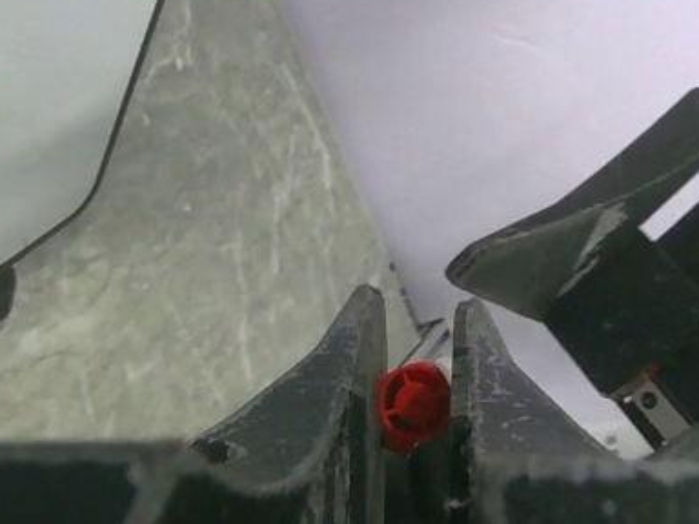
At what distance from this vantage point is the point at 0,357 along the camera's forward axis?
42.5 centimetres

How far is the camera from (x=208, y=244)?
58.4cm

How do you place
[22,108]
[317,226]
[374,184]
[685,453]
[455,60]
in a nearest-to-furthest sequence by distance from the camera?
[685,453] → [22,108] → [317,226] → [455,60] → [374,184]

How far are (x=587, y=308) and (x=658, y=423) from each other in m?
0.045

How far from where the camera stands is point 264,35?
0.740 metres

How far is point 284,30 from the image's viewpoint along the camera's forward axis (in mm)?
780

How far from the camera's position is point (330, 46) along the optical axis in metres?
0.835

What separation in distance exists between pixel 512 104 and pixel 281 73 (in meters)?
0.231

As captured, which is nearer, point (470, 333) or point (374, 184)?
point (470, 333)

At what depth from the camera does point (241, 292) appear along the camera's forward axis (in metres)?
0.600

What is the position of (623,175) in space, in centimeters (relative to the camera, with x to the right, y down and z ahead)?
(9.0, -2.8, 24.6)

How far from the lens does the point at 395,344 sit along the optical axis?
0.365 feet

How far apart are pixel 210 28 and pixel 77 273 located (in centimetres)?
28.2

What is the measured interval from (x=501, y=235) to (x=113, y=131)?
0.276 meters

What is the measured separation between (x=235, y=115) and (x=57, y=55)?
339mm

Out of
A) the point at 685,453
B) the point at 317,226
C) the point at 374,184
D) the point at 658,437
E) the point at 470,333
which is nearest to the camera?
the point at 470,333

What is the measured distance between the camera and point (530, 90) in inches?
30.09

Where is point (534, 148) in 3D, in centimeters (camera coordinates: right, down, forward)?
(18.9, -11.6, 78.0)

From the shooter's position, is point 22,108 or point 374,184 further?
point 374,184

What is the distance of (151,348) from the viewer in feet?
1.676

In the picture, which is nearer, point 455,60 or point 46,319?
point 46,319

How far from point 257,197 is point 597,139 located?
34.1cm

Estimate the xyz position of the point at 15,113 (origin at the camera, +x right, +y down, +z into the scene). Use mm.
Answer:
(-130, -59, 326)
